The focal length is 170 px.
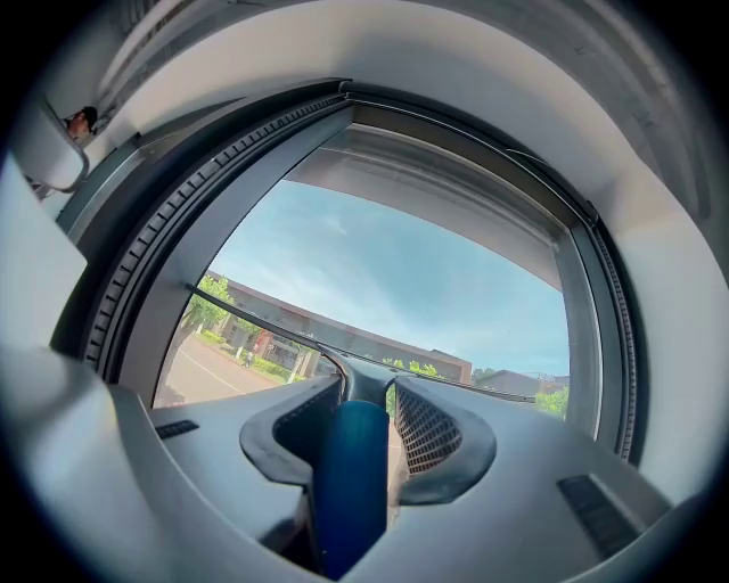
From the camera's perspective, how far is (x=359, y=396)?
93 mm

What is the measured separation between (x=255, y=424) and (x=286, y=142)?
1.048 feet

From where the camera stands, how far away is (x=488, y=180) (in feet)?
1.244

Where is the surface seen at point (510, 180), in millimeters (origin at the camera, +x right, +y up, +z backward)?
(385, 311, -340)

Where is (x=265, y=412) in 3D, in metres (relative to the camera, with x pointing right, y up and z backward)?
(-0.040, -0.045, -0.053)

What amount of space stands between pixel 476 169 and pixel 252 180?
0.519 m

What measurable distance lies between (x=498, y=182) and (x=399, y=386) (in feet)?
1.904

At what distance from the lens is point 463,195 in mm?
418

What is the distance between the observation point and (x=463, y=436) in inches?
1.79

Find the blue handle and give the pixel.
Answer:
(347,479)

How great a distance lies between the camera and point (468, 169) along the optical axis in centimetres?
37.4

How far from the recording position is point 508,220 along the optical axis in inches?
16.67

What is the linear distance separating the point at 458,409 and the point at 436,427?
0.014 metres

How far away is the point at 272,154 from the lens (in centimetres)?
18.4

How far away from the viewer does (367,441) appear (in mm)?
67
